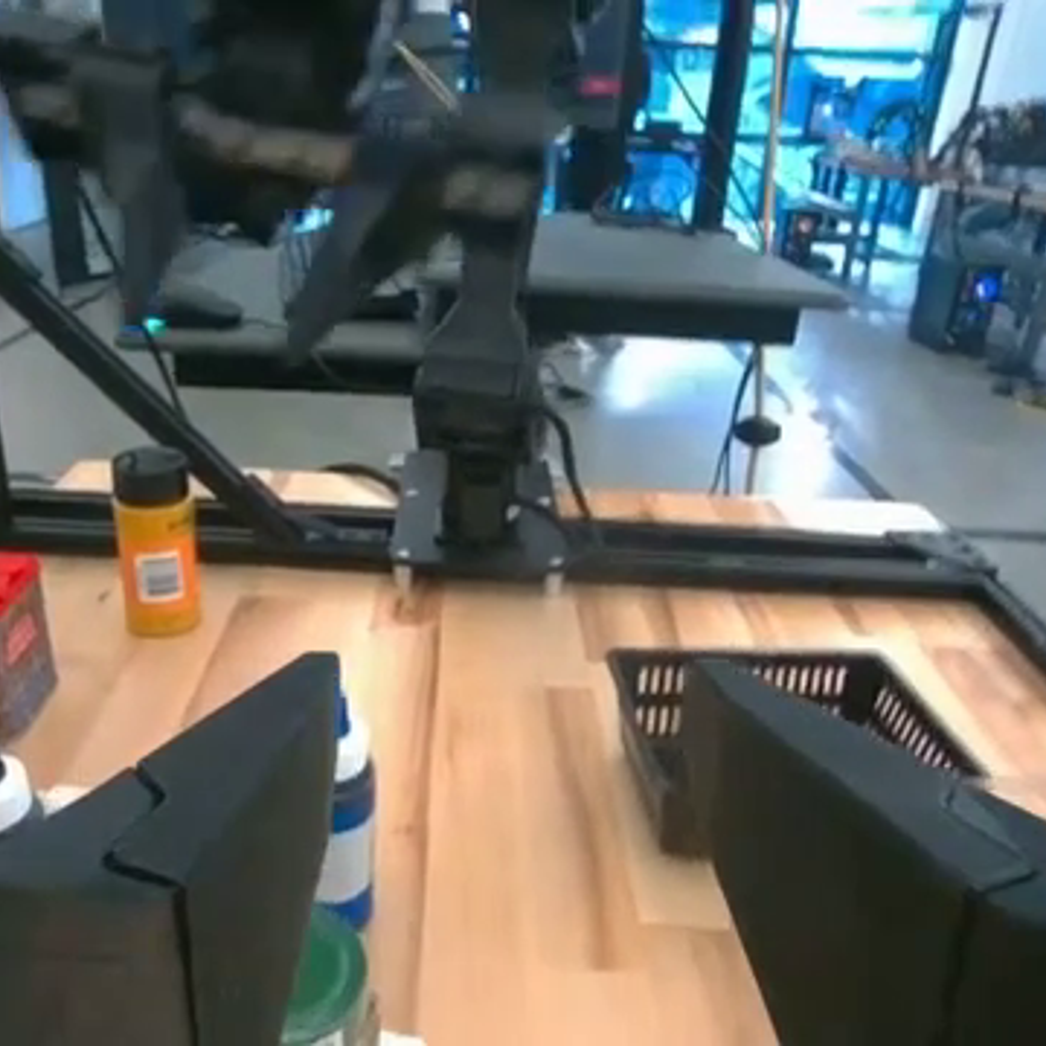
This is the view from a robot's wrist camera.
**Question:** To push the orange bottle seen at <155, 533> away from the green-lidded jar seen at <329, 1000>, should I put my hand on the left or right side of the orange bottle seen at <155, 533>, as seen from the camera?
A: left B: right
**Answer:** B

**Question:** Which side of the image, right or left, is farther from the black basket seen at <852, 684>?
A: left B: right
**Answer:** A

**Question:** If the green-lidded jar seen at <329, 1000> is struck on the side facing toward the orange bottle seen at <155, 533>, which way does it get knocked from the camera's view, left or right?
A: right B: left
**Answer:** A

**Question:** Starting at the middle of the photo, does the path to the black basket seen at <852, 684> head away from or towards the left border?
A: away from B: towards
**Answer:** A

